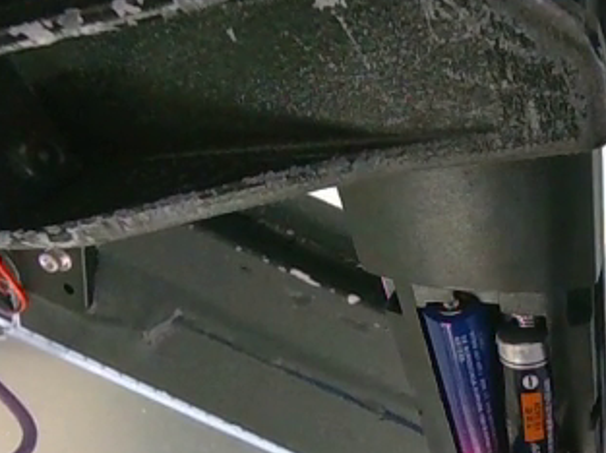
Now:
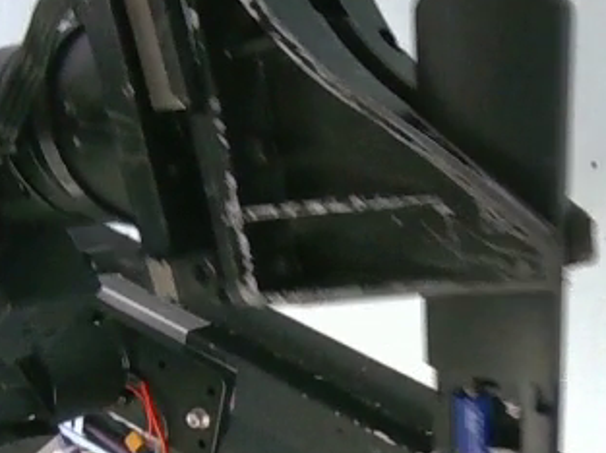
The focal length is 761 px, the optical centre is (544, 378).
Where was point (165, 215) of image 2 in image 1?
moved
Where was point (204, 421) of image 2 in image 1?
[63, 262]
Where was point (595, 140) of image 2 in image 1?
out of view
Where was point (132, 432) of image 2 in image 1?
out of view
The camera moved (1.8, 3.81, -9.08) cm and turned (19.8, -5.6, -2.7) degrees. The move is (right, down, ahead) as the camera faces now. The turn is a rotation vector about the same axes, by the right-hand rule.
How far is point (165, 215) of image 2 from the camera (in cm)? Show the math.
Match in image 1: it moved, so can't triangulate
Estimated depth ≈ 18.6 cm
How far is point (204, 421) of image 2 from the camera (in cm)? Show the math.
Match in image 1: (63, 262)
Lens distortion: too large to triangulate
Estimated depth ≈ 48.1 cm
